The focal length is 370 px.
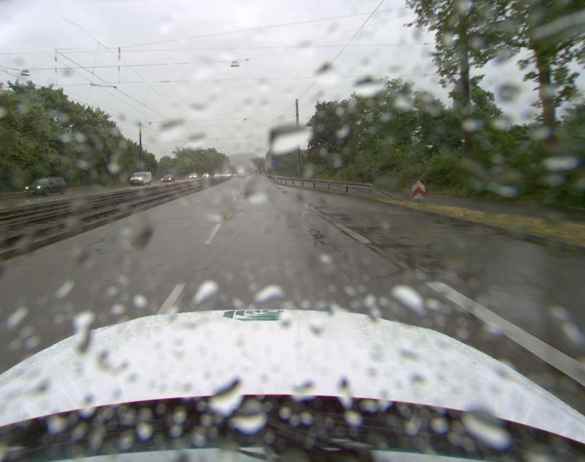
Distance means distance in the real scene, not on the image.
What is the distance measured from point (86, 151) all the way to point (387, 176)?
42.2 m

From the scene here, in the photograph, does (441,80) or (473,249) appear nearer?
(473,249)

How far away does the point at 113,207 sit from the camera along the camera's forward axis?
660 inches

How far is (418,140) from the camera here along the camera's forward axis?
28.8m

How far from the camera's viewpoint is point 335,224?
11.2 metres

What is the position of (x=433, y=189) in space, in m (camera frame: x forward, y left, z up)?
(21.58, -7.68, 2.39)

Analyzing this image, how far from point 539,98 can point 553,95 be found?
0.75 metres

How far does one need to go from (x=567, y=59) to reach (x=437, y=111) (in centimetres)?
1471

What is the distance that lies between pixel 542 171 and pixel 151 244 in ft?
48.6

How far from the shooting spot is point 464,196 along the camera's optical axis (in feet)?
62.1

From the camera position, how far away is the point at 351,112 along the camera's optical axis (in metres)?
34.1

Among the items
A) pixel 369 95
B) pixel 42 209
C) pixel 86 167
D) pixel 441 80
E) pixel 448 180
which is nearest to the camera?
pixel 441 80

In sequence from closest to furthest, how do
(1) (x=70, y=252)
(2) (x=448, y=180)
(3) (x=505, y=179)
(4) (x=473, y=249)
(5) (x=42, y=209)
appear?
(1) (x=70, y=252) < (4) (x=473, y=249) < (5) (x=42, y=209) < (3) (x=505, y=179) < (2) (x=448, y=180)

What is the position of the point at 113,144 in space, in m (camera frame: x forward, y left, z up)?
(55.70, 28.92, 13.55)

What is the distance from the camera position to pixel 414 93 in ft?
119

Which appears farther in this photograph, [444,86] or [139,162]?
[139,162]

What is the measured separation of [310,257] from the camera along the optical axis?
6.95 meters

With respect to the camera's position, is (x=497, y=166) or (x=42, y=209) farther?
(x=497, y=166)

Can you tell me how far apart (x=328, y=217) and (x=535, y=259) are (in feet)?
21.5

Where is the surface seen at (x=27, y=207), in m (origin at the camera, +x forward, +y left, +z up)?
(16.55, 12.80, 1.05)

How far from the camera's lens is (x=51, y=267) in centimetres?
594

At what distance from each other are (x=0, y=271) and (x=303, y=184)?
32113 mm

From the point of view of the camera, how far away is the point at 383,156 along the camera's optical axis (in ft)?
94.2
